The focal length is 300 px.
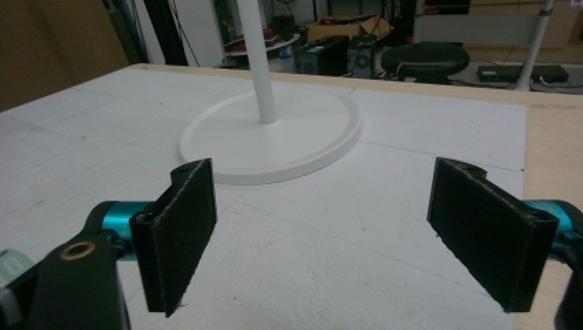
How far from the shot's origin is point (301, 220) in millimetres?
223

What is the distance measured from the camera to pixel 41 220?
267 mm

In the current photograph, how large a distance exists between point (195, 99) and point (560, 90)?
2098 millimetres

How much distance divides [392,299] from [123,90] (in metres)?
0.598

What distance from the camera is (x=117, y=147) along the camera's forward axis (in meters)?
0.367

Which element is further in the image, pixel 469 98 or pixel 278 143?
pixel 469 98

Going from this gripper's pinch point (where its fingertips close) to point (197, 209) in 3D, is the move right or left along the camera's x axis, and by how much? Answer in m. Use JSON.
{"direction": "left", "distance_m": 0.036}

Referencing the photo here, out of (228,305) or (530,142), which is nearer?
(228,305)

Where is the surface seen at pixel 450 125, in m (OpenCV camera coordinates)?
(0.162, -0.039, 0.302)

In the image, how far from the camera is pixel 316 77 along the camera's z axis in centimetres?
48.3

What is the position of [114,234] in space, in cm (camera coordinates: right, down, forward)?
(-4.2, 1.7, 7.1)

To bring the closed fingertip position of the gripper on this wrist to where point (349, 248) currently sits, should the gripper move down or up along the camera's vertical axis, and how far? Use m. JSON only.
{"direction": "down", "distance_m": 0.048}

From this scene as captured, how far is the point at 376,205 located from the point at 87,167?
31.8 cm

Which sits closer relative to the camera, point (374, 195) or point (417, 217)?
point (417, 217)

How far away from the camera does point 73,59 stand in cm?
169.3

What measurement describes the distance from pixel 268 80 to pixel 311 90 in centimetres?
10.3

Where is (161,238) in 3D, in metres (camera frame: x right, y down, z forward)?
(-0.029, 0.017, 0.067)

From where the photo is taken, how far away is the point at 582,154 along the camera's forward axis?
244 mm

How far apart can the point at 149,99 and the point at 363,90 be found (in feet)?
1.158

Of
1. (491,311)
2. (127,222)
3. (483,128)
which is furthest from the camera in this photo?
(483,128)

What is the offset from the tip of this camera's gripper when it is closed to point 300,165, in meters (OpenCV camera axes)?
(-0.001, -0.005, 0.151)

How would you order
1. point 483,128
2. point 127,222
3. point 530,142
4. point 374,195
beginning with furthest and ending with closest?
1. point 483,128
2. point 530,142
3. point 374,195
4. point 127,222

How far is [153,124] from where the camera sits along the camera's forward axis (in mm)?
413

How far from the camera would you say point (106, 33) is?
71.39 inches

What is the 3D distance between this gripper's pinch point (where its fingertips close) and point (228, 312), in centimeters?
10.8

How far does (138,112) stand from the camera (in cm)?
46.2

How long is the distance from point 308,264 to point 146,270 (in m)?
0.137
